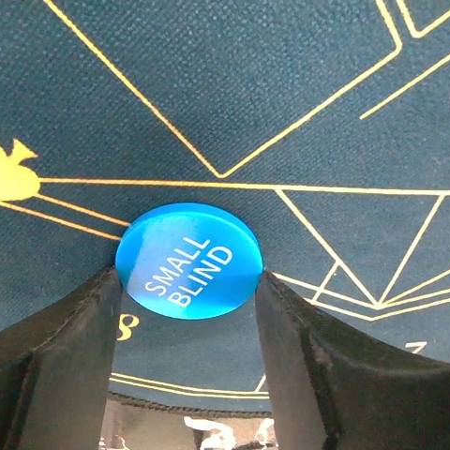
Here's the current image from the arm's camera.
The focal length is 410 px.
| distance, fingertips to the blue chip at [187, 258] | 1.5 cm |
